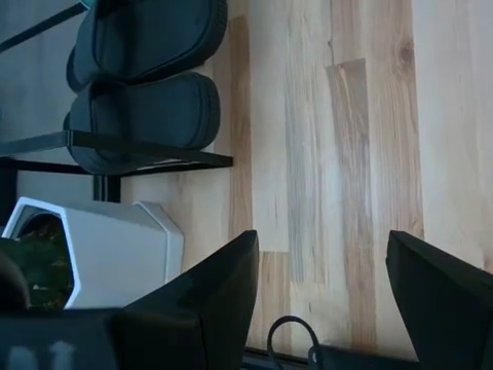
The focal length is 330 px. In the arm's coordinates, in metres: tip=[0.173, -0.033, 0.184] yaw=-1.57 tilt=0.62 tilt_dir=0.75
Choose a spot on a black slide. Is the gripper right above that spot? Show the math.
Black slide: pixel (146, 39)
Going straight down, the gripper lands at: (408, 227)
Offset right in the image ≈ -0.252 m
Offset up in the image ≈ 0.201 m
Image right, in the arm's axes = (cos(yaw), sin(yaw)) = (cos(-1.57), sin(-1.57)) = (0.001, -1.000)
Image up, in the arm's axes = (-sin(yaw), cos(yaw)) = (1.000, 0.001)
Move = offset right × image right + offset up × image up = -0.252 × (0.001, -1.000) + 0.201 × (1.000, 0.001) = (0.201, 0.252) m
Target = tip + move = (0.173, -0.033) + (0.201, 0.252) = (0.374, 0.219) m
Distance to move = √(0.201² + 0.252²) = 0.322 m
Lined up (within 0.02 m)? 0.322 ≥ 0.02, so no
